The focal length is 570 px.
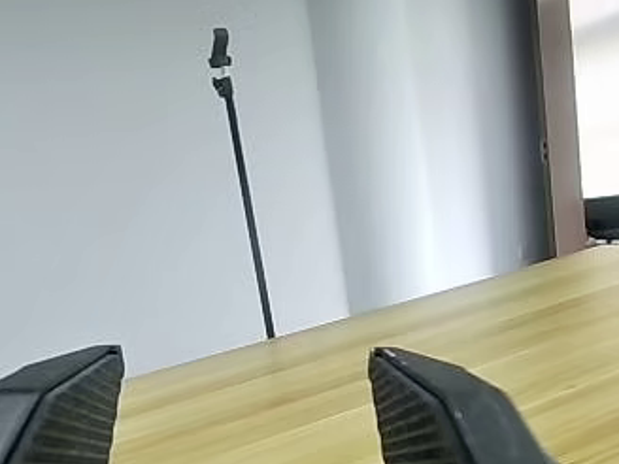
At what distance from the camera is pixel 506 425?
6.9 centimetres

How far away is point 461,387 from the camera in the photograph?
76mm

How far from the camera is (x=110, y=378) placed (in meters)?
0.089

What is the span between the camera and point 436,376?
0.258 ft

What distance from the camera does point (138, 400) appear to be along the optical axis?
0.782 m

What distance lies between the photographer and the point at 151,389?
2.703 ft

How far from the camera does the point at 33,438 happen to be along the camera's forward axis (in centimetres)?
6.1
